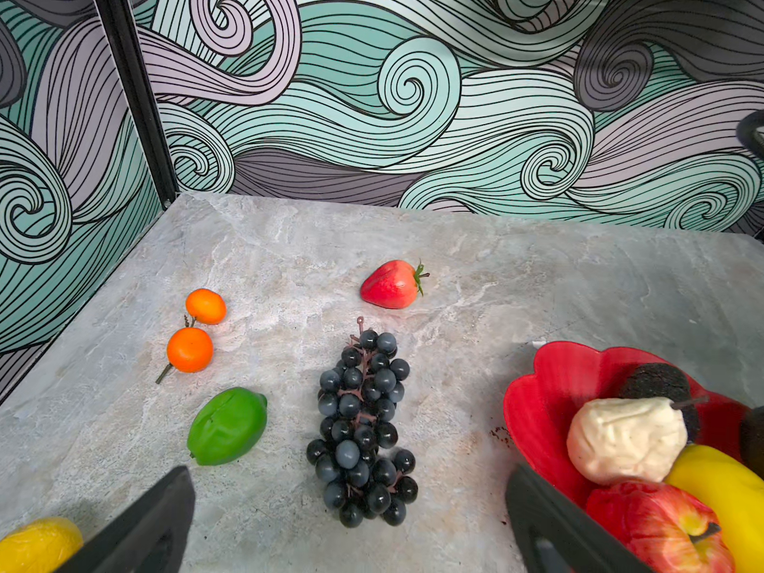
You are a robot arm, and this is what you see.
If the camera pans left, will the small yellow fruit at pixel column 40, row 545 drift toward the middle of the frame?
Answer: Yes.
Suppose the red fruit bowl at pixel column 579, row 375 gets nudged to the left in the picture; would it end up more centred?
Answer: Yes.
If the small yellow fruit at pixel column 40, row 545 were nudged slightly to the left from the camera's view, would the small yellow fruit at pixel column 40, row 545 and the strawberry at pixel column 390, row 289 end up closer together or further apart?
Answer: Further apart.
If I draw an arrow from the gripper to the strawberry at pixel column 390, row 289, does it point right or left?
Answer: Right.
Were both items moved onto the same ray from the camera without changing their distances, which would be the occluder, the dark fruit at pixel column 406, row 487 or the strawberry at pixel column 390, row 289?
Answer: The dark fruit.
